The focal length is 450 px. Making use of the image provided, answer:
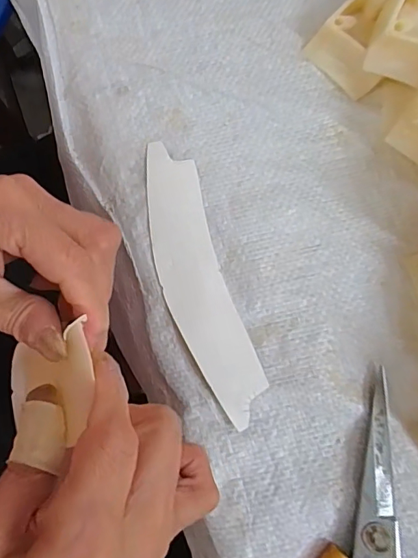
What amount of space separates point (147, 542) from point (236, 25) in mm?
273

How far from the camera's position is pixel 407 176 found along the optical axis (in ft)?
0.925

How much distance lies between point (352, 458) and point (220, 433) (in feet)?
0.219

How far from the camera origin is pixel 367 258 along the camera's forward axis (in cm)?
27.3

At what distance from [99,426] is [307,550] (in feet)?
0.490

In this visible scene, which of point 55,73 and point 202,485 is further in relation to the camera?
point 55,73

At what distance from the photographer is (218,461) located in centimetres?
24.8

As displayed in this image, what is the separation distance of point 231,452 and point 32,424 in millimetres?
111

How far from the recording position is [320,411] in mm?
260

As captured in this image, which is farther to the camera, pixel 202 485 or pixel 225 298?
pixel 225 298

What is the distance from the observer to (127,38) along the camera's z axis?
0.255 metres

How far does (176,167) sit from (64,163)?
7.4 centimetres

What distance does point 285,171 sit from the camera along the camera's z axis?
269 millimetres

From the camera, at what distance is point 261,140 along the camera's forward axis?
0.269 m

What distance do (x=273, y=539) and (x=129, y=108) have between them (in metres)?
0.241

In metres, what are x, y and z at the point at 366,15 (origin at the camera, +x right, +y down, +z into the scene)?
(0.090, -0.162, 0.279)

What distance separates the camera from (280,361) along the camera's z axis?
0.257 meters

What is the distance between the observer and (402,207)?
11.01 inches

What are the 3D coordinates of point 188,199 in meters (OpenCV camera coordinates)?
(-0.015, -0.048, 0.255)

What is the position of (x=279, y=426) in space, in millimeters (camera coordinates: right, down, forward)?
(30, 73, 256)

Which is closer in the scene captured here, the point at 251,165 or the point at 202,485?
the point at 202,485
